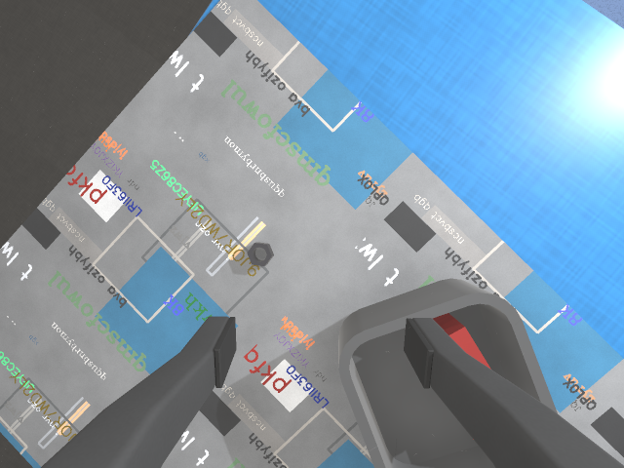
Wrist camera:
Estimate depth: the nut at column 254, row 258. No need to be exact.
0.23 metres
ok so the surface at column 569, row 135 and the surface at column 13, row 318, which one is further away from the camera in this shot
the surface at column 13, row 318
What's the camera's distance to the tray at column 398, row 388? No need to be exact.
0.23 metres
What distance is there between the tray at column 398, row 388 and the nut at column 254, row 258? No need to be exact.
0.14 metres
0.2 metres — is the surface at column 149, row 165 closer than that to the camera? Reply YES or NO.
NO
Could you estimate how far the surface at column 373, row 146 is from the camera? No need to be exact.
0.23 metres
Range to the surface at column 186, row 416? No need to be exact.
0.09 metres
